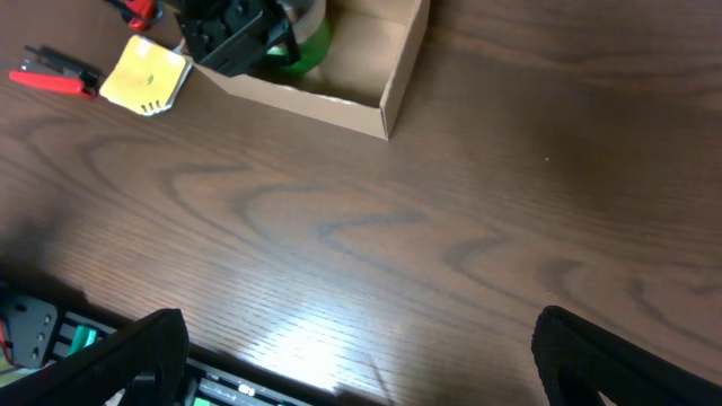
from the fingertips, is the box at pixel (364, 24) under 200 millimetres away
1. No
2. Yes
1
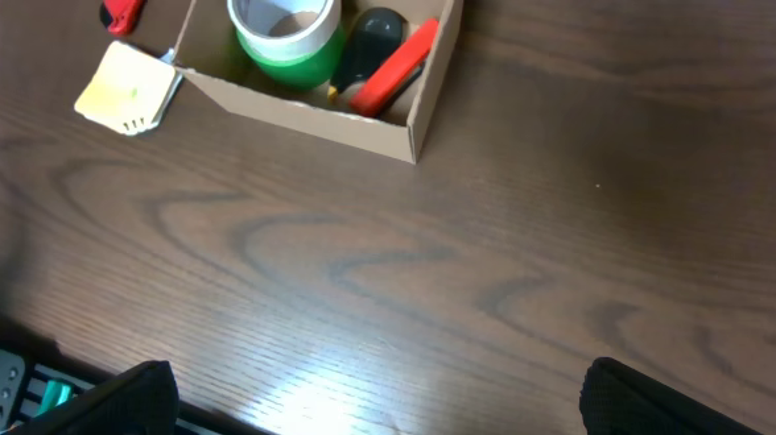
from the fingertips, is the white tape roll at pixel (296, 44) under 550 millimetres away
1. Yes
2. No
1
